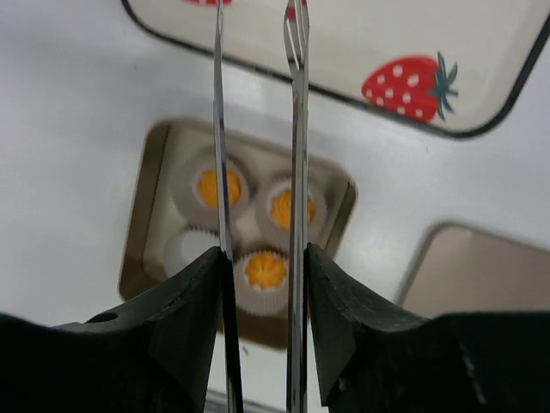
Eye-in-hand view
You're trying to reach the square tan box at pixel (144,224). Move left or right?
Hmm, left.

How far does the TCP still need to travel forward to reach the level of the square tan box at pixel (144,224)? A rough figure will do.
Roughly 0.13 metres ahead of the tips.

